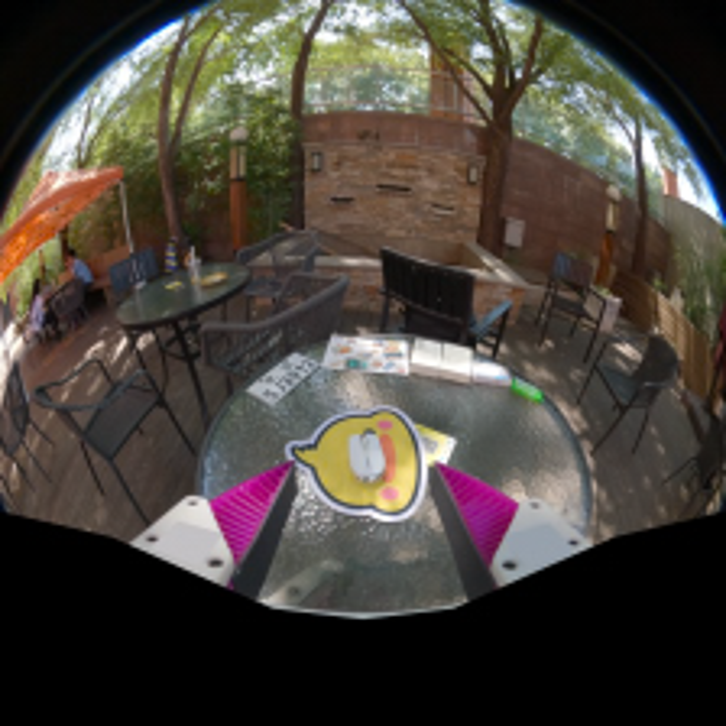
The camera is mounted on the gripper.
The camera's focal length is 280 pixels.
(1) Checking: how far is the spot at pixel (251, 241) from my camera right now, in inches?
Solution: About 135.7 inches from the camera.
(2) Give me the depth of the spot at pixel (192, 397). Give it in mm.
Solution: 1553 millimeters, roughly.
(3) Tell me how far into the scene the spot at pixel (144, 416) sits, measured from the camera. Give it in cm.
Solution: Estimated at 88.3 centimeters.
